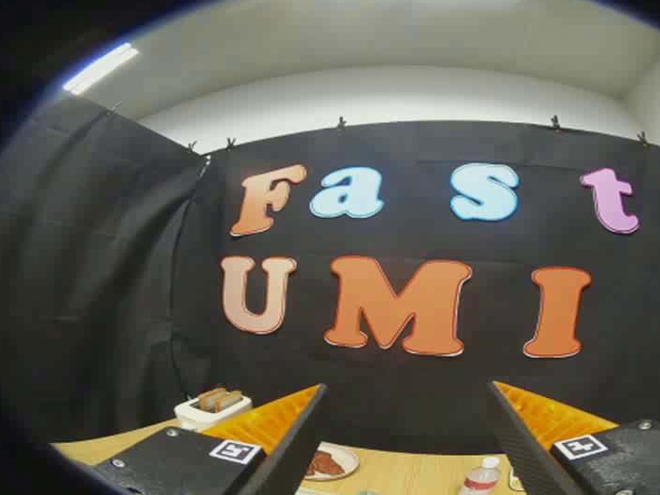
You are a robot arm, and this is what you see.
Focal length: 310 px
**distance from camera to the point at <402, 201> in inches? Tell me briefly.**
Approximately 28.3 inches.

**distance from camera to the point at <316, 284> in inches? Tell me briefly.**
Approximately 29.7 inches.

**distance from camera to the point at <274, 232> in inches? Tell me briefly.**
Approximately 33.1 inches.

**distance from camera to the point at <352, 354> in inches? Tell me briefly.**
Approximately 26.7 inches.

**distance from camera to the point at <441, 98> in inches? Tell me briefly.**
Approximately 32.1 inches.

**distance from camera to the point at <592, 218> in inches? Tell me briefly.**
Approximately 20.9 inches.

